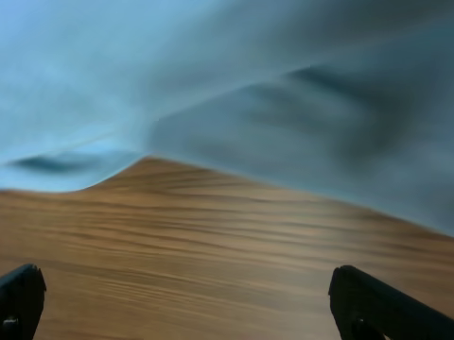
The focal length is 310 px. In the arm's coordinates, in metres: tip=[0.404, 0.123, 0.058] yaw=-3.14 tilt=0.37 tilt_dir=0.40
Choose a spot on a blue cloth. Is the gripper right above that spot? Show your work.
Blue cloth: pixel (318, 95)
Where the gripper would land: (232, 173)
Error right in the picture ≈ 0.030 m
Error up in the picture ≈ 0.042 m
Picture right, in the arm's axes = (cos(yaw), sin(yaw)) = (cos(-3.14), sin(-3.14)) = (-1.000, -0.002)
Picture up, in the arm's axes = (-sin(yaw), cos(yaw)) = (0.002, -1.000)
Move = error right × picture right + error up × picture up = 0.030 × (-1.000, -0.002) + 0.042 × (0.002, -1.000) = (-0.030, -0.042) m
New position = tip + move = (0.404, 0.123) + (-0.030, -0.042) = (0.374, 0.081) m
Distance to move = √((-0.030)² + (-0.042)²) = 0.052 m
Lined up (within 0.02 m)? 0.052 ≥ 0.02, so no
